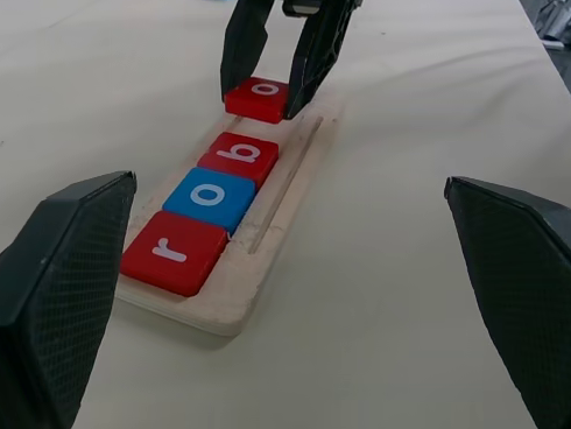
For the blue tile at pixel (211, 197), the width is 0.03 m.
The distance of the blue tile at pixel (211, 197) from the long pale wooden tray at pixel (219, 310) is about 0.05 m.
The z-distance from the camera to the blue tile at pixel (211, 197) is 0.19 m.
